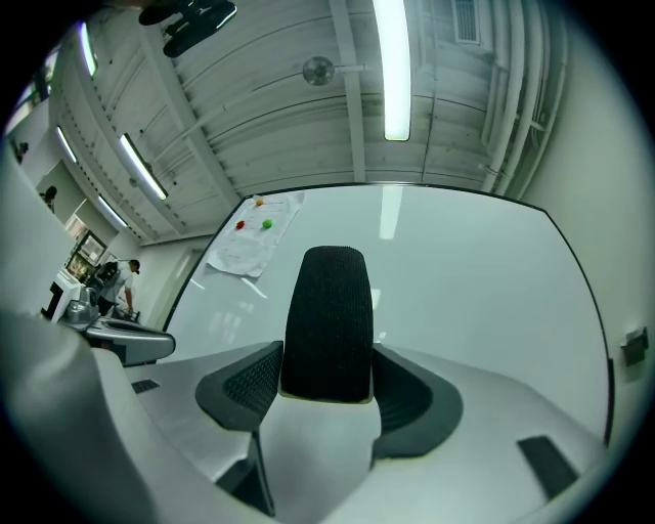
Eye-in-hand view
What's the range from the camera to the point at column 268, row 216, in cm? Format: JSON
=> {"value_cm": 41.2}
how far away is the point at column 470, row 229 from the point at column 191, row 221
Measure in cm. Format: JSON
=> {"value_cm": 387.2}
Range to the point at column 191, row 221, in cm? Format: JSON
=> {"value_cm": 247.5}
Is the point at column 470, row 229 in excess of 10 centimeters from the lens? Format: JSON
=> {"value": true}
